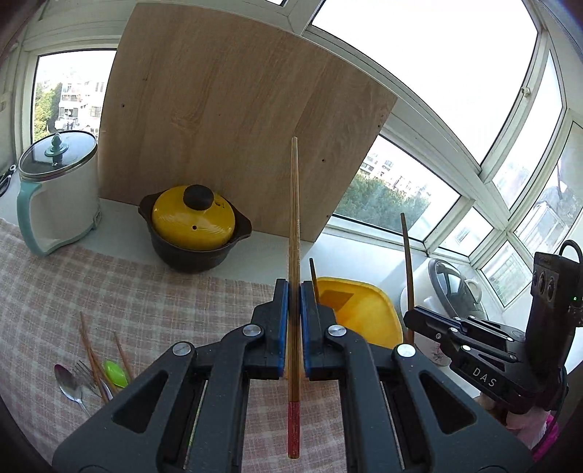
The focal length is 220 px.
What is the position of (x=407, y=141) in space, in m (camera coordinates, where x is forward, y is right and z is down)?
(0.495, 0.299, -0.229)

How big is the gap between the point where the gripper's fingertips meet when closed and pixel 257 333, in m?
0.058

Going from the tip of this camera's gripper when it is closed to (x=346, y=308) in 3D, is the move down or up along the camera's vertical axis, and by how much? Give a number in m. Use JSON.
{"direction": "down", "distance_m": 0.089}

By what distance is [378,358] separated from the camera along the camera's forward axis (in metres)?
0.065

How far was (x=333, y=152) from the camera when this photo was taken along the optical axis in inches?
17.26

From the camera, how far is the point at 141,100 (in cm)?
27.8

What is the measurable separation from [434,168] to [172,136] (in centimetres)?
72.4

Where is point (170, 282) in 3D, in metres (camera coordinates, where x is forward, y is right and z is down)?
(0.319, -0.196, 0.085)

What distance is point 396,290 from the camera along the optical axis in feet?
1.919

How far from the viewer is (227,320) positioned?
319 millimetres

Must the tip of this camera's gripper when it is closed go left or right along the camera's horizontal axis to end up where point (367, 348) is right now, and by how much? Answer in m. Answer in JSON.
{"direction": "right", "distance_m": 0.025}

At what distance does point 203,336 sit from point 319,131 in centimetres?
40.6

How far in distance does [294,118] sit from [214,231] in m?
0.246

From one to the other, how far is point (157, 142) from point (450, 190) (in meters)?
0.969

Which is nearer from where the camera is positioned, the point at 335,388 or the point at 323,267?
the point at 335,388

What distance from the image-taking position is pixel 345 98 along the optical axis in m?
0.367

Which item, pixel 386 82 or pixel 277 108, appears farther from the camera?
pixel 386 82

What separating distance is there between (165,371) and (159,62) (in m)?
0.421

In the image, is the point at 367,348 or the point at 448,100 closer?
the point at 367,348

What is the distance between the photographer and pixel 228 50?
0.884 ft

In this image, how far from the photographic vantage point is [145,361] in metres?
0.210

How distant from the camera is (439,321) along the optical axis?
0.478 feet

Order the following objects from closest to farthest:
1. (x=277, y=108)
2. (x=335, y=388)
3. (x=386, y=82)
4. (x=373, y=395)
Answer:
(x=373, y=395) → (x=335, y=388) → (x=277, y=108) → (x=386, y=82)

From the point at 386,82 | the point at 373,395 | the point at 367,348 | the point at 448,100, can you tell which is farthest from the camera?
the point at 448,100

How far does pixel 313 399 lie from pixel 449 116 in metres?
0.811

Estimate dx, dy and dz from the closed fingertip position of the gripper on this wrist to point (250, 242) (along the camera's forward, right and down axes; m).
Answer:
(0.352, -0.089, -0.009)

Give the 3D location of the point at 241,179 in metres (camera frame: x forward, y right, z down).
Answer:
(0.430, -0.100, -0.100)
